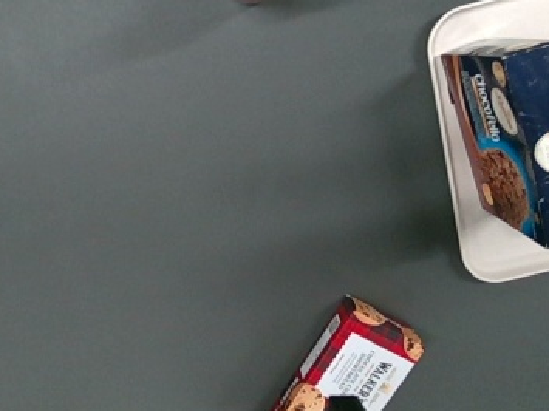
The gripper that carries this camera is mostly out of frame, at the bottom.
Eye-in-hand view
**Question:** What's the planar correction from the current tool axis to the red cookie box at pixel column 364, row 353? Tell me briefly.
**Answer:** You'd move 17.0 cm right and 14.1 cm down.

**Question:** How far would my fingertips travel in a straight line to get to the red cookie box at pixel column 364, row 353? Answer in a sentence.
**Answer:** The gap from the gripper tips to the red cookie box is around 41.9 cm.

